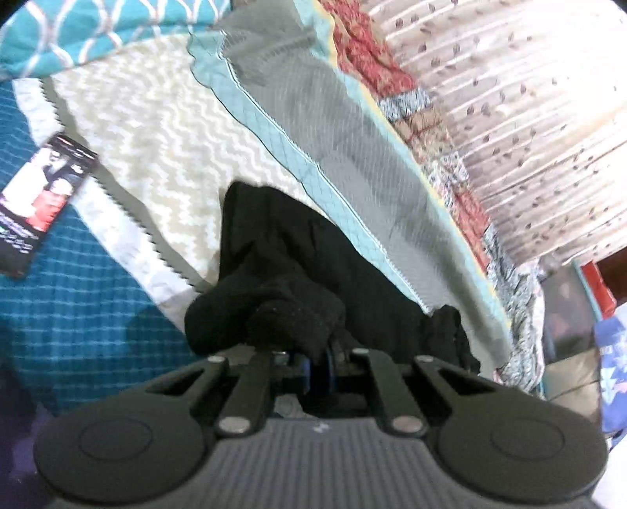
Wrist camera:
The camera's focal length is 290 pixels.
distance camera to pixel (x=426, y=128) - 92cm.
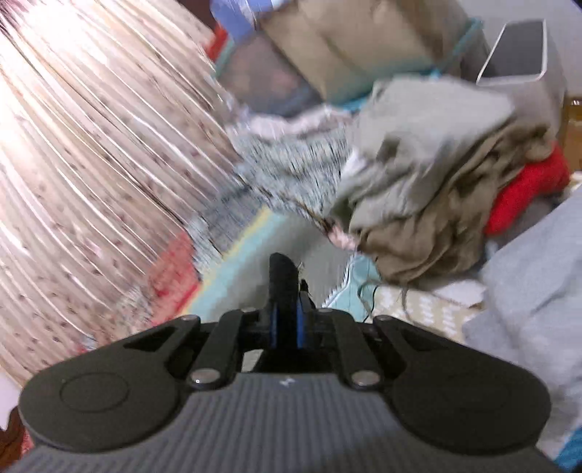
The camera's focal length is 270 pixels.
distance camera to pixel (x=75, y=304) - 105cm.
